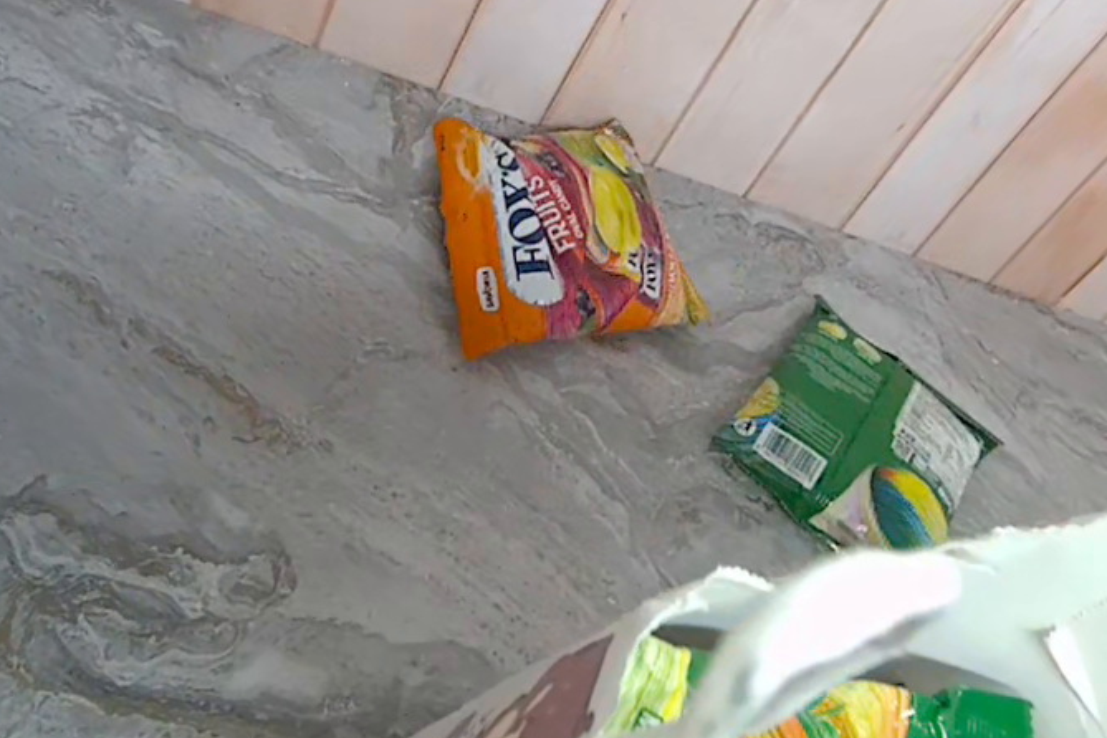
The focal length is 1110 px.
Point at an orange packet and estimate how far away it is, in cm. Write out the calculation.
Pixel: (558, 245)
Endpoints: (551, 132), (585, 333)
Span in pixels = √((585 − 551)² + (333 − 132)²) = 204 px
Physical span ≈ 10.9 cm
Distance = focal length × physical span / span in pixels = 1110 × 10.9 / 204 = 59.3 cm
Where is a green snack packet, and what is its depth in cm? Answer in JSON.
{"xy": [856, 445], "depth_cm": 59.8}
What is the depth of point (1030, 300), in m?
0.837
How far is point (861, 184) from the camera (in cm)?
74.2
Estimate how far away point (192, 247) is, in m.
0.507
